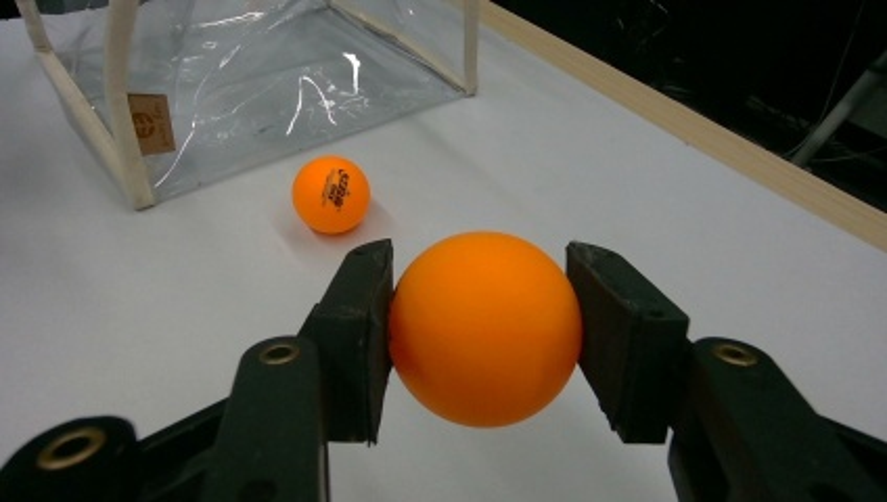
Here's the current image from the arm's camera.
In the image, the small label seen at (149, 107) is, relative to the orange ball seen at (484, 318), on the left.
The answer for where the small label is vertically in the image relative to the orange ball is up.
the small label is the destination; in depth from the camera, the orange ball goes farther
